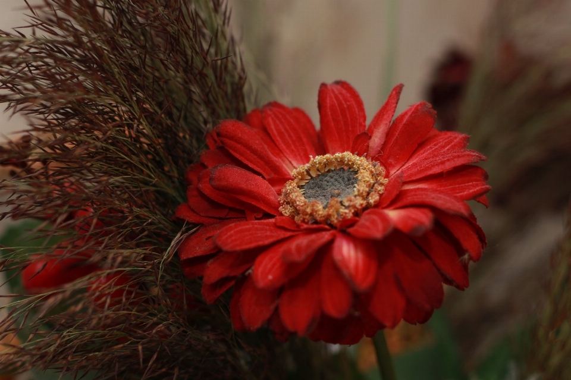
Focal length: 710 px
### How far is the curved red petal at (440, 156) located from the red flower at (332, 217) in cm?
3.2

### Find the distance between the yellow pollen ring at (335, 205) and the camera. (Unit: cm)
18.4

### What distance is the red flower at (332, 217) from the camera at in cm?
18.2

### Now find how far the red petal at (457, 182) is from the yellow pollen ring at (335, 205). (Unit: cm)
3.1

